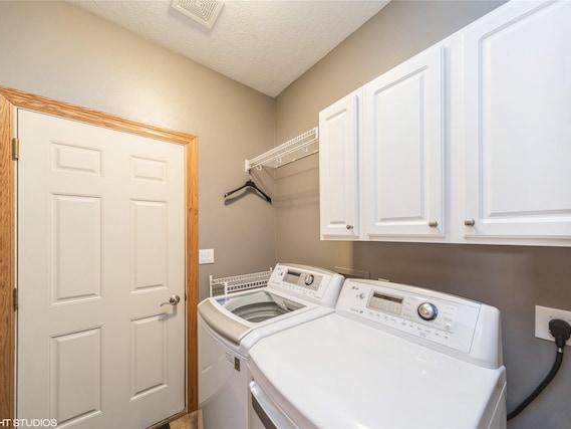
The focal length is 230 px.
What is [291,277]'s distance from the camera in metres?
1.55

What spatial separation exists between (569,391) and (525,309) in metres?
0.29

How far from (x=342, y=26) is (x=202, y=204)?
5.46 feet

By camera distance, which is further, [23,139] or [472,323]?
[23,139]

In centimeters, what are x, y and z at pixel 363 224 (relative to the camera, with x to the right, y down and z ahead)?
(40, 5, 114)

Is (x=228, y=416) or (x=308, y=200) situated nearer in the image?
(x=228, y=416)

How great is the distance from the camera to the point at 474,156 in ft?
2.51

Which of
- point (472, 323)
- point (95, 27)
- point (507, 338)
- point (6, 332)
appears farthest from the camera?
point (95, 27)

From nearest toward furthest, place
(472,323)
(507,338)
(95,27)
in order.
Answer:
(472,323) < (507,338) < (95,27)

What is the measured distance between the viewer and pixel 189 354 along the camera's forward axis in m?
1.83

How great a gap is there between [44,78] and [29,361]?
5.22 ft

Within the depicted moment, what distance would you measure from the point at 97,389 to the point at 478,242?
7.31ft

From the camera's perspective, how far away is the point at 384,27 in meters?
1.44

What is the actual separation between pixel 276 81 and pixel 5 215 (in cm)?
206

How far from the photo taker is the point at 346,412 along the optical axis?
566 millimetres

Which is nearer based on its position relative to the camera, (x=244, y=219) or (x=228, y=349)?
(x=228, y=349)

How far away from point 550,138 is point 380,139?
0.56 meters

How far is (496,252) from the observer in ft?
3.22

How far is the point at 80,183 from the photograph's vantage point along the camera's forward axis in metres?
1.51

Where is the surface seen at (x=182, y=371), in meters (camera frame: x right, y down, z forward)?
(-0.77, 1.19, 1.81)

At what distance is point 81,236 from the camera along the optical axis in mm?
1513

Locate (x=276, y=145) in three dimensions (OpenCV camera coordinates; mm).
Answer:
(-78, -713, 2401)

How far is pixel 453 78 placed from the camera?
32.8 inches
